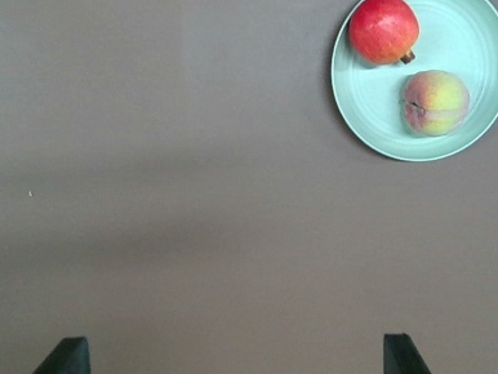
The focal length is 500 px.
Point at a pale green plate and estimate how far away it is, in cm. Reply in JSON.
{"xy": [463, 40], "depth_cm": 61.5}
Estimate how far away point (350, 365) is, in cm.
67.8
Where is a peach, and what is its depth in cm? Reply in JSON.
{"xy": [435, 94], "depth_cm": 56.8}
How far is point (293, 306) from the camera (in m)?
0.663
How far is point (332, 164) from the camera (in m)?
0.637
